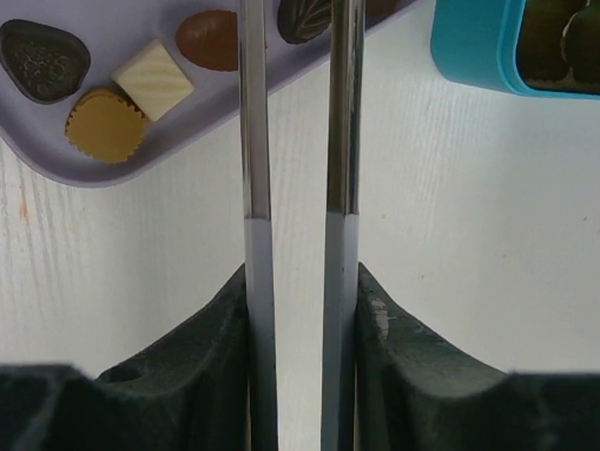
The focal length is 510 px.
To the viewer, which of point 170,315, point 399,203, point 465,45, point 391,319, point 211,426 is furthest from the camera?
point 399,203

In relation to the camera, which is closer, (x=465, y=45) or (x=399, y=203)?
(x=465, y=45)

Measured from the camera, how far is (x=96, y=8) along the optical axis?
0.665 feet

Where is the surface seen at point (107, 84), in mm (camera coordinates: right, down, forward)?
(-81, -59, 213)

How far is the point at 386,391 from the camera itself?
0.223 feet

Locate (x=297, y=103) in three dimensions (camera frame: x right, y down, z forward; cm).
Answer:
(-0.1, -6.0, 25.0)

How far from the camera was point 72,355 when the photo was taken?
25.7cm

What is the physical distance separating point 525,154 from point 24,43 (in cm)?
27.4

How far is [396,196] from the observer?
0.290 metres

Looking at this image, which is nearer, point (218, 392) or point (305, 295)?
point (218, 392)

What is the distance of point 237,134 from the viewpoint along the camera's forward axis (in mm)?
245

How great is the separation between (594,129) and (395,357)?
0.315 m

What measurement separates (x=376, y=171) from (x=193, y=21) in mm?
126

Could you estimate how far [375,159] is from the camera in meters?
0.276

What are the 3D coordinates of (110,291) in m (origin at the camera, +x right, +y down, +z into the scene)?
(-0.093, 0.032, 0.252)

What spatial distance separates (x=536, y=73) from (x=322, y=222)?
0.423 ft

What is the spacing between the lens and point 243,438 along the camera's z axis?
96 mm

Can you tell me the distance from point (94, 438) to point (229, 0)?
21.3 centimetres

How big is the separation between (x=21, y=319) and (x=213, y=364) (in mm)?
203

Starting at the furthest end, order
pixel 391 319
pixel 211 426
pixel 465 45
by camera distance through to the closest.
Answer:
pixel 465 45 → pixel 391 319 → pixel 211 426

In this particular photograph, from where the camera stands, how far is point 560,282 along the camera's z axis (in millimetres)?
367

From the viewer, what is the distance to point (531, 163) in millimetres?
317

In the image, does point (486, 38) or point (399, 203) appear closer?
point (486, 38)
